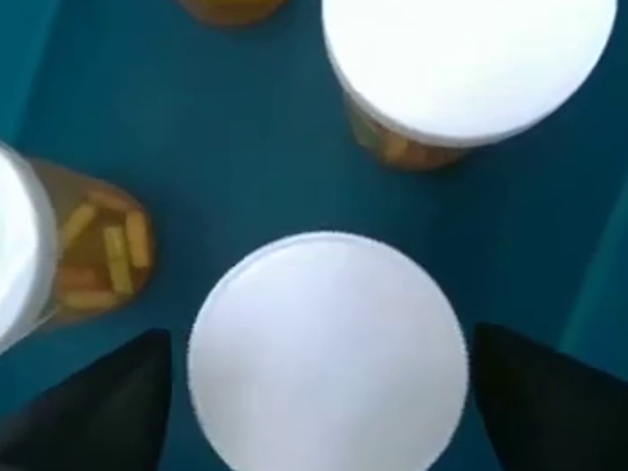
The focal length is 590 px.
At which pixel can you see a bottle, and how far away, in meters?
(326, 394), 0.093 meters

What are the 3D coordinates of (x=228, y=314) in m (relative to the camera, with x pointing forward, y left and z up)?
(0.096, 0.014, -0.013)

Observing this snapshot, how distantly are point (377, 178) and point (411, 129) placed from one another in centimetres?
7.1

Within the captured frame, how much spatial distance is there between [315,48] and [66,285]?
0.103m

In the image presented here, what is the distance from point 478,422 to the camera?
0.175 m

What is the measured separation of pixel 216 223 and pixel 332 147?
1.66 inches

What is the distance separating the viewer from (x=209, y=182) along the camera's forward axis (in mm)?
180

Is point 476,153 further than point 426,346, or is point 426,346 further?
point 476,153

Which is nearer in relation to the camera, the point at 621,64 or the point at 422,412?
the point at 422,412

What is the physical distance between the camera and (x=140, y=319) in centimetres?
18.0

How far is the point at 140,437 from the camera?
0.085 m

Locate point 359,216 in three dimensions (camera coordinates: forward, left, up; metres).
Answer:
(0.176, -0.013, 0.006)

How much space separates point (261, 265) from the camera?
0.316 feet

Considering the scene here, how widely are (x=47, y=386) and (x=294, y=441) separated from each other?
12.4 centimetres

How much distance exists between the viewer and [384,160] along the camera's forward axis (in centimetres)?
16.4

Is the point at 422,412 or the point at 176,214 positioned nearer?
the point at 422,412

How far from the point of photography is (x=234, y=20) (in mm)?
172

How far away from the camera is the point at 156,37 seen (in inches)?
7.09
